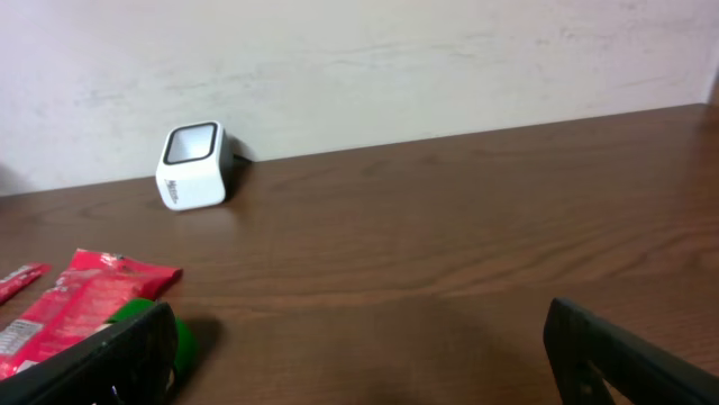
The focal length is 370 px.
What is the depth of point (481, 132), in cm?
59.2
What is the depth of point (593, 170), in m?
0.448
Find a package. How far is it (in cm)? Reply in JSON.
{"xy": [106, 279], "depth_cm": 34.0}
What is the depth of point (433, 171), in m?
0.504
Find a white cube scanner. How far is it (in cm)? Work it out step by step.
Pixel: (193, 173)
Endpoints: (156, 172), (231, 160)
Size in the image = √((231 - 156)² + (172 - 160)²) = 76 px
Real size ≈ 10.2 cm
Depth = focal length · real size / size in the image = 370 · 10.2 / 76 = 49.7 cm
